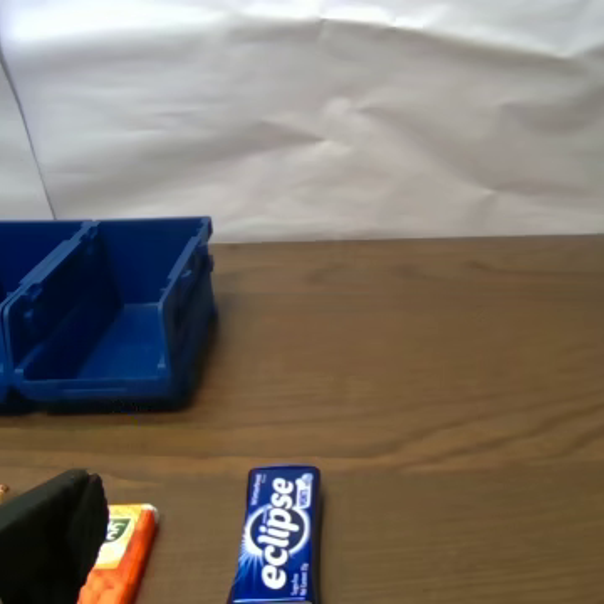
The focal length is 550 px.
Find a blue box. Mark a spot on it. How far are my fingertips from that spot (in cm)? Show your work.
Where the fingertips would meet: at (367, 476), depth ≈ 9.9 cm
Blue box: at (109, 312), depth ≈ 46.1 cm
Forward = object depth - fingertip depth = 46.1 - 9.9 = 36.2 cm
Right of the fingertips ≈ -21.6 cm
Down from the fingertips ≈ -2.6 cm
Straight-line distance = √(forward² + right² + down²) = √(36.2² + (-21.6)² + (-2.6)²) = 42.2 cm
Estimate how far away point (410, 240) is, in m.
0.625
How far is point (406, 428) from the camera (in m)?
0.359
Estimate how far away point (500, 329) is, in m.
0.465
